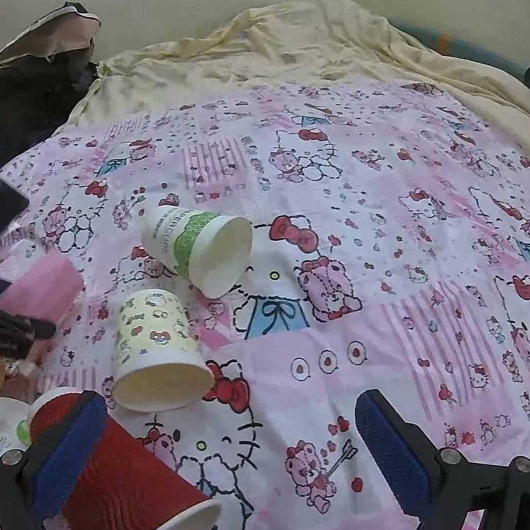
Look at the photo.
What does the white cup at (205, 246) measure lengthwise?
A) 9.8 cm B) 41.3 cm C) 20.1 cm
A
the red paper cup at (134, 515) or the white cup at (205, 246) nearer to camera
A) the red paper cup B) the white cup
A
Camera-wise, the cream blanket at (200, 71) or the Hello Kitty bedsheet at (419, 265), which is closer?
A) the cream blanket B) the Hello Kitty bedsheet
B
